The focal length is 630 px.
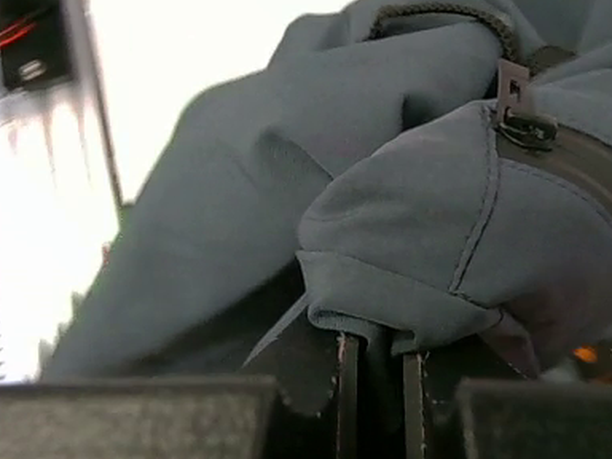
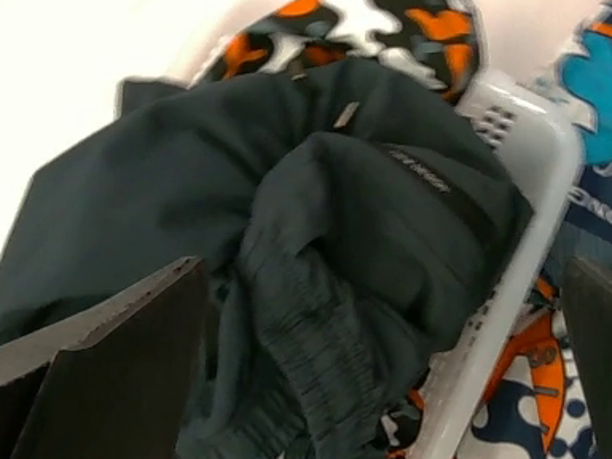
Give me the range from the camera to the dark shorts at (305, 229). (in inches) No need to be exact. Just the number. 12
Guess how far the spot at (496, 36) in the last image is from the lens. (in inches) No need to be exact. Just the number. 20
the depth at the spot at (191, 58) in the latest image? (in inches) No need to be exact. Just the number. 17
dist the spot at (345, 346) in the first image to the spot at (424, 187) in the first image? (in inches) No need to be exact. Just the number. 1
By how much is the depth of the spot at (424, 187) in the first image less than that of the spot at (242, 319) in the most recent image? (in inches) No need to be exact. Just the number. 8
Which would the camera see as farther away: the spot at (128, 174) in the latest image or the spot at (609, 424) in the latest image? spot at (128, 174) in the latest image
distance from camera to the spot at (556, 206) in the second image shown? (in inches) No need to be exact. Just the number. 15
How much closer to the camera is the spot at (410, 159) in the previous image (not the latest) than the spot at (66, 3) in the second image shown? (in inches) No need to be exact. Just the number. 18
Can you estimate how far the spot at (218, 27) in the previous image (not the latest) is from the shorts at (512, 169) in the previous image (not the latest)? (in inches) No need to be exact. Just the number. 21
